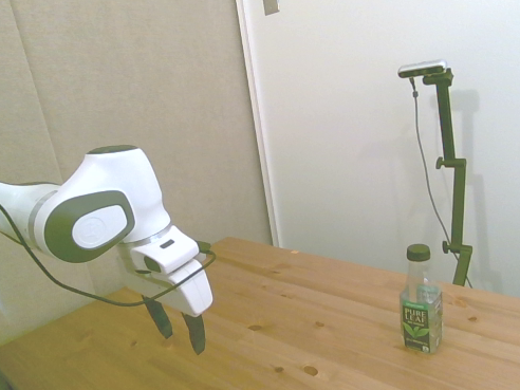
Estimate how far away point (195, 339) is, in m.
0.65
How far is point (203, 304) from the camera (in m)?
0.60
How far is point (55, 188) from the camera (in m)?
0.56
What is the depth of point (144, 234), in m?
0.59
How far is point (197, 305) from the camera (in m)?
0.59
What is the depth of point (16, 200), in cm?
56.0
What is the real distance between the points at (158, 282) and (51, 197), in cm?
19.9
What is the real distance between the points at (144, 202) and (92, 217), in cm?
8.1
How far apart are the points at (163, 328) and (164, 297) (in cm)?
10.7
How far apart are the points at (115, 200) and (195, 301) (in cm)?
18.0
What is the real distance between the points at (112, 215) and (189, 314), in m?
0.20
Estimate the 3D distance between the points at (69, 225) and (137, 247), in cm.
11.4
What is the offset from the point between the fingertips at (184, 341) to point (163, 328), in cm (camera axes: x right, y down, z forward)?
-4.0, -1.9, 1.2
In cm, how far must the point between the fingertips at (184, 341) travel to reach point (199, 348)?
5.0
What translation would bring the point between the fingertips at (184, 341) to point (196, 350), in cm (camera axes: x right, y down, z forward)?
2.9, -0.2, -4.2
